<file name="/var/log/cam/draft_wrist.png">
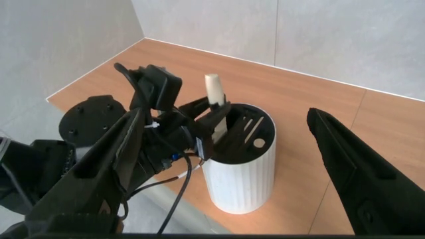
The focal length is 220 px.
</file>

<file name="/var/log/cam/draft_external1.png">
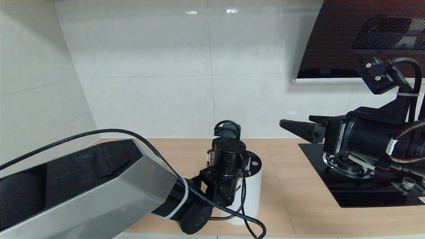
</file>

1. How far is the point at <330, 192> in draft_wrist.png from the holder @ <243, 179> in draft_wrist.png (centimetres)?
Close to 24.1 centimeters.
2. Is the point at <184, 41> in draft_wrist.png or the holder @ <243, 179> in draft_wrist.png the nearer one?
the holder @ <243, 179> in draft_wrist.png
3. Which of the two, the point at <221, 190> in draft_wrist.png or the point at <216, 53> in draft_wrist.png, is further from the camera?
My answer is the point at <216, 53> in draft_wrist.png.
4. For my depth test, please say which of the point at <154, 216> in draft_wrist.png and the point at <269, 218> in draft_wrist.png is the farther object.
The point at <154, 216> in draft_wrist.png, it's more distant.
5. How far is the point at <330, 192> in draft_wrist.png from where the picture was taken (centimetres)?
Close to 48.9 centimeters.
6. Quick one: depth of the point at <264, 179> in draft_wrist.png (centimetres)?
Around 43.3 centimeters.
